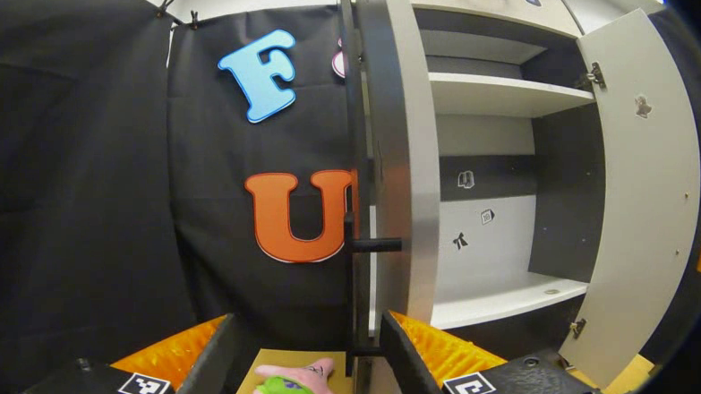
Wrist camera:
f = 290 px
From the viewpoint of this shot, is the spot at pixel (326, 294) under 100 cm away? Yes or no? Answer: yes
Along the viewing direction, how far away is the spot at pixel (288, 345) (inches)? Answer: The spot at pixel (288, 345) sits about 31.7 in away.
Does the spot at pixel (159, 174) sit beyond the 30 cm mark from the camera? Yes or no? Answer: yes
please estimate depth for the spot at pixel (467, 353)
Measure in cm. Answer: The camera is 9.6 cm from the spot at pixel (467, 353).
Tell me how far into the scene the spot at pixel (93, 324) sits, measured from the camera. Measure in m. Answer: Approximately 0.381 m.
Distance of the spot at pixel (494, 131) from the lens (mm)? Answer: Somewhere near 627 mm.
